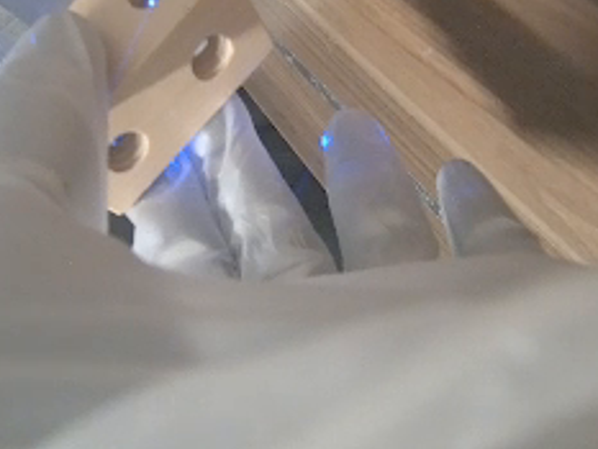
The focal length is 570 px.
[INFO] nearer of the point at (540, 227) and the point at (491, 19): point at (491, 19)
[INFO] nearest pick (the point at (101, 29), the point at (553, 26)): point at (101, 29)
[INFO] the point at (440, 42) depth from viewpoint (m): 0.227
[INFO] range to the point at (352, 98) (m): 0.371
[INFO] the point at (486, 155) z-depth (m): 0.248
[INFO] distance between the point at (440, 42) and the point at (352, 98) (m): 0.145
